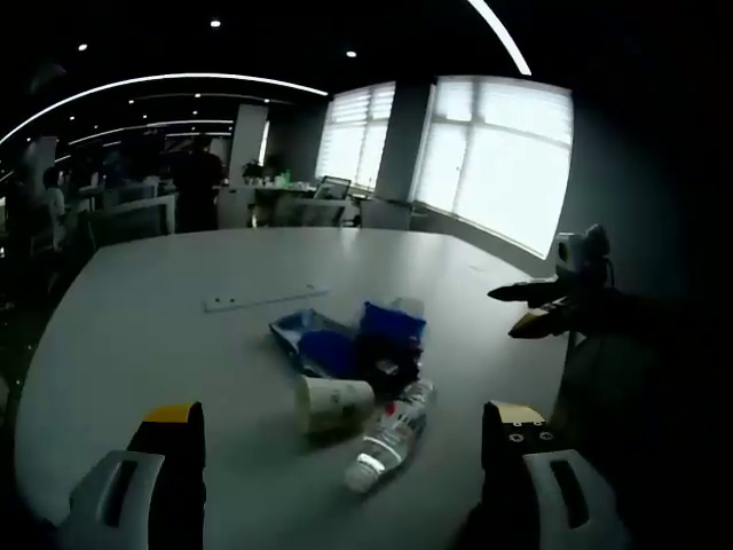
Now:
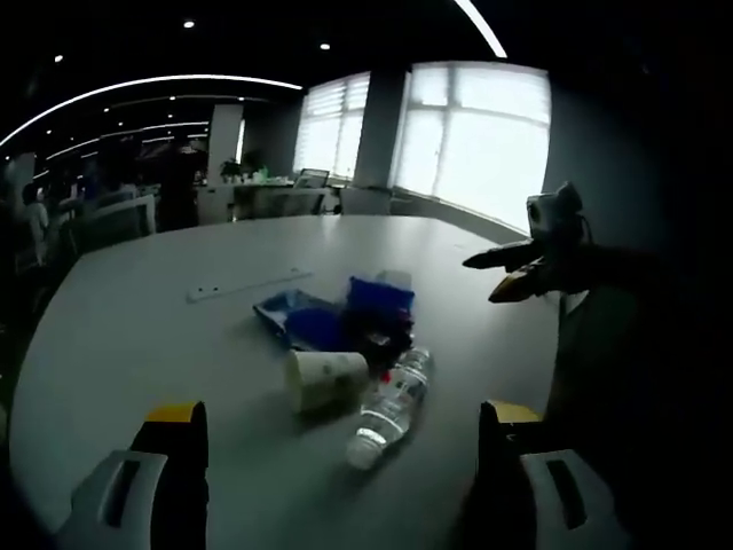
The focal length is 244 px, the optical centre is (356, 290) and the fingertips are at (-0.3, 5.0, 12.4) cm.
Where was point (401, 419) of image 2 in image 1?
[400, 448]
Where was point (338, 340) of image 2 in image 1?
[348, 365]
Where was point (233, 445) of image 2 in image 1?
[239, 458]
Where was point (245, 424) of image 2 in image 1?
[253, 440]
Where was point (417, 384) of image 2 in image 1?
[418, 417]
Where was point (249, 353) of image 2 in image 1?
[261, 371]
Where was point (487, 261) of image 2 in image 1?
[510, 295]
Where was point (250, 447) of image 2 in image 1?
[256, 462]
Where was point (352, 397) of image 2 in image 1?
[356, 424]
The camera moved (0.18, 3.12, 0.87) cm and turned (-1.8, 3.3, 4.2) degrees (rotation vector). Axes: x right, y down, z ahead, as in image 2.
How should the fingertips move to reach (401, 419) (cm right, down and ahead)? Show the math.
Same point in image 1: (400, 448)
Lens distortion: too large to triangulate
Depth ~ 22.7 cm
Right of the camera ~ 4.7 cm
Down from the camera ~ 13.5 cm
From the fingertips = (right, down, depth) - fingertips = (4.7, 13.5, 22.7) - (-0.3, 5.0, 12.4) = (5.0, 8.5, 10.3) cm
Between the fingers? no
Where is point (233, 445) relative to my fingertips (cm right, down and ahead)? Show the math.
Same point in image 1: (239, 458)
Lens distortion: too large to triangulate
Depth ~ 20.4 cm
Right of the camera ~ -13.7 cm
Down from the camera ~ 17.2 cm
From the fingertips = (right, down, depth) - fingertips = (-13.7, 17.2, 20.4) - (-0.3, 5.0, 12.4) = (-13.4, 12.2, 8.0) cm
Between the fingers? no
